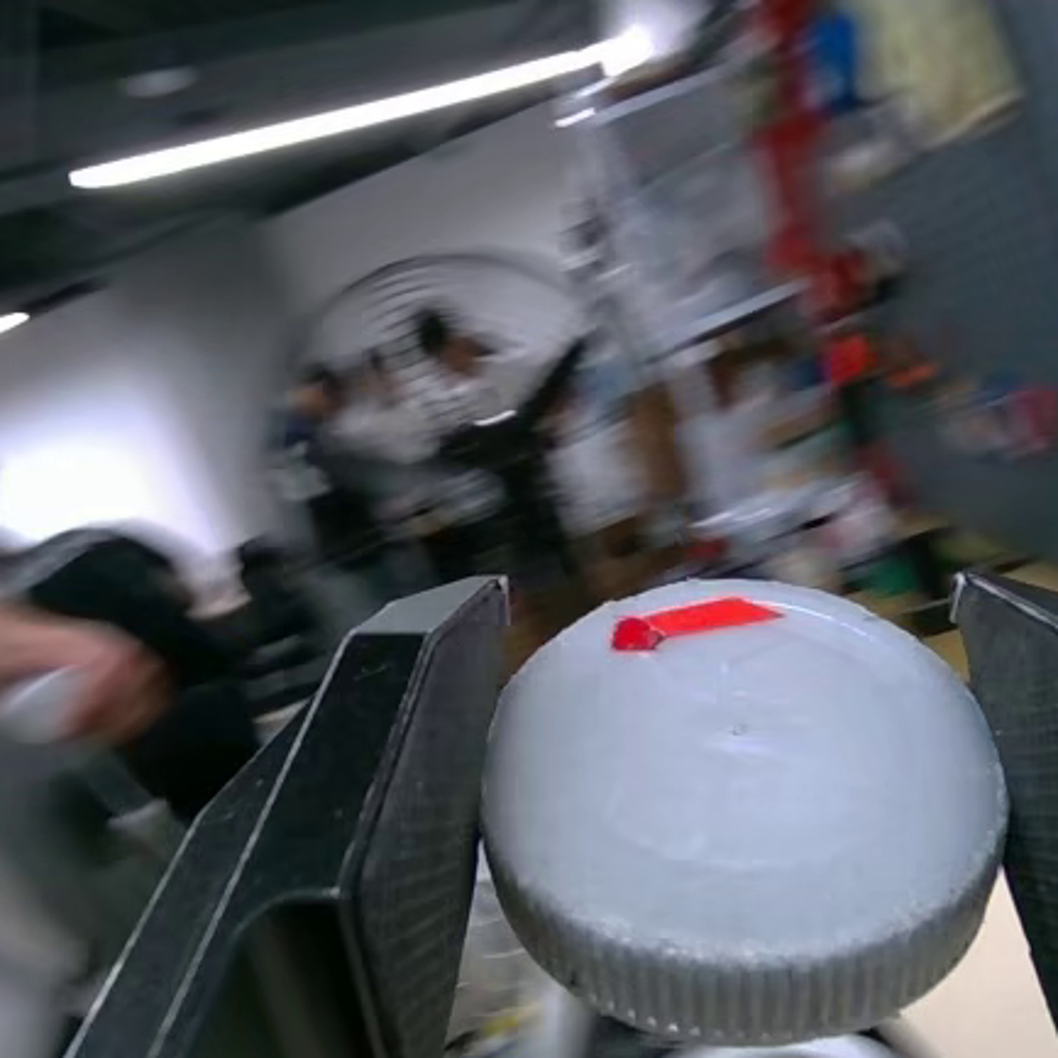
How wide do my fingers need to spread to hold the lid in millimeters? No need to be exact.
44
